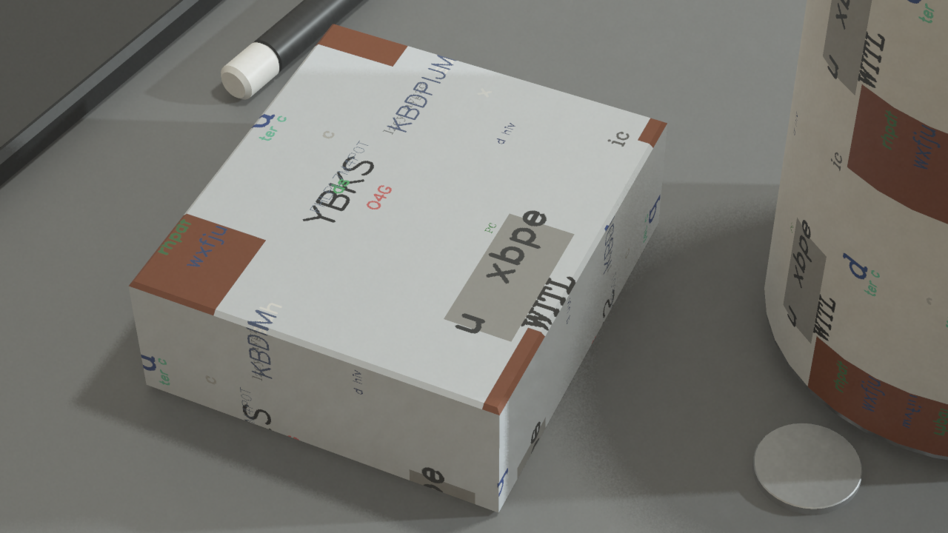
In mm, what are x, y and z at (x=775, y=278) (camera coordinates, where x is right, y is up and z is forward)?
(55, -2, 373)

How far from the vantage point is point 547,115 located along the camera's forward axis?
1.269ft

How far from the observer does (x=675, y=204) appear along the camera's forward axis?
41.0 cm

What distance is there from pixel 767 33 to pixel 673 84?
0.03 meters

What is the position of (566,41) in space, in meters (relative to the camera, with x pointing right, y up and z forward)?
(0.020, 0.049, 0.445)

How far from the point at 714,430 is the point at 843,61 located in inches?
3.18

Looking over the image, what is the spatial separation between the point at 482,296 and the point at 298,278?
32mm

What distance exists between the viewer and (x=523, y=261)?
0.36 meters

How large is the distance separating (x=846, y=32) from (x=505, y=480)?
97 millimetres

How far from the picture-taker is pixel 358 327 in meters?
0.35

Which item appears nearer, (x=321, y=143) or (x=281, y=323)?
(x=281, y=323)

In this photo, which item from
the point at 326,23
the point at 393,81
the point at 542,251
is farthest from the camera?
the point at 326,23

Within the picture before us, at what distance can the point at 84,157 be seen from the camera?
1.378 ft

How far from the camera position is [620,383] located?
0.38 metres

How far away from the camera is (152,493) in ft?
1.18

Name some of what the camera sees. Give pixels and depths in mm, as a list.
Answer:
- box [404, 262]: 360 mm

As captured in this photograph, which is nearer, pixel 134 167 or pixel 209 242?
pixel 209 242

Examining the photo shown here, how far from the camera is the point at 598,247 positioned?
0.37m
